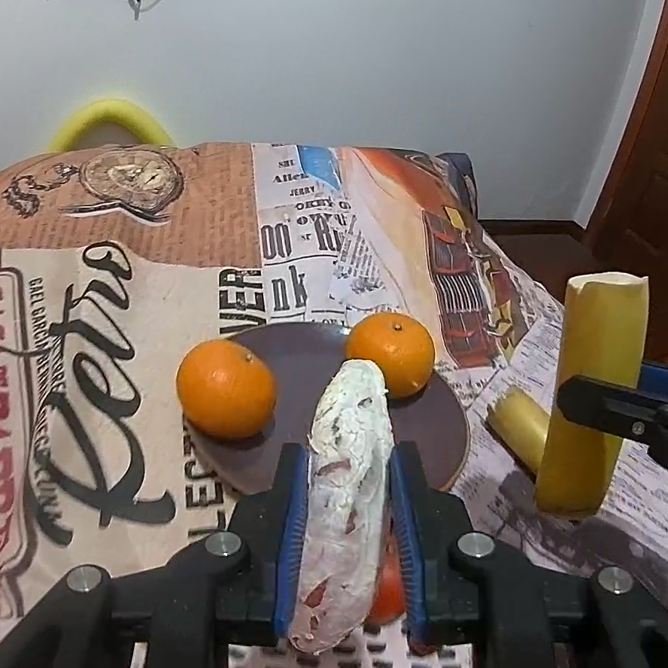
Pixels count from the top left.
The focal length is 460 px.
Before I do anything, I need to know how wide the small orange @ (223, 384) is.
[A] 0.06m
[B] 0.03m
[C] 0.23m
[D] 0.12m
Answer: [A]
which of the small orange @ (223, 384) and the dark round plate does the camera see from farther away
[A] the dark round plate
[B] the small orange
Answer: [A]
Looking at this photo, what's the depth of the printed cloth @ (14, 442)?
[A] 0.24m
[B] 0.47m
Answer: [A]
